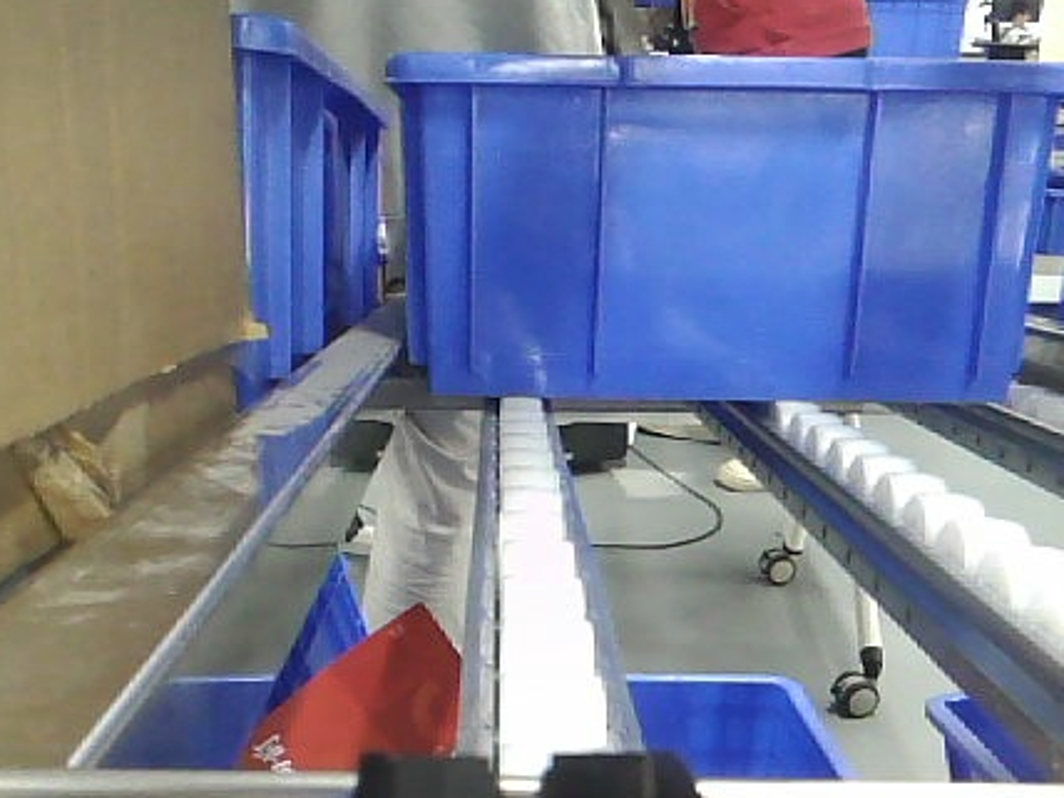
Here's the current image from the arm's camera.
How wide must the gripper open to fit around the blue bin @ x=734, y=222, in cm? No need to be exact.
17 centimetres.
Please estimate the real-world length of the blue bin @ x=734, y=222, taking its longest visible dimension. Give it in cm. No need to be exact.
33 centimetres.
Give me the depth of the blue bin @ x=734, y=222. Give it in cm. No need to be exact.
64 centimetres.
